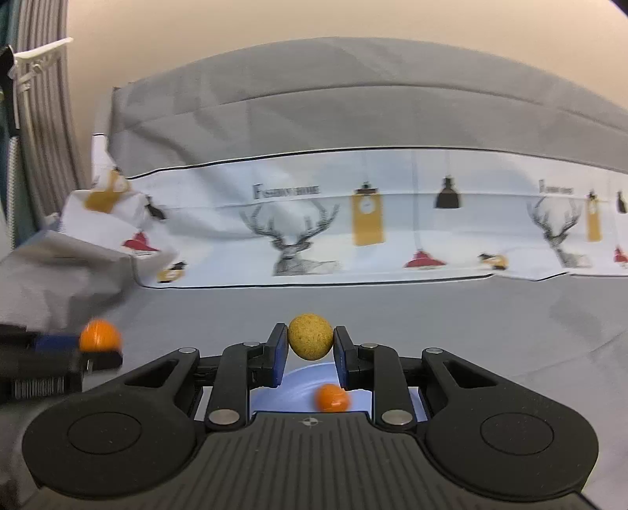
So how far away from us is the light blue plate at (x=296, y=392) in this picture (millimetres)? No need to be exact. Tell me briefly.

The light blue plate at (x=296, y=392) sits about 312 mm away.

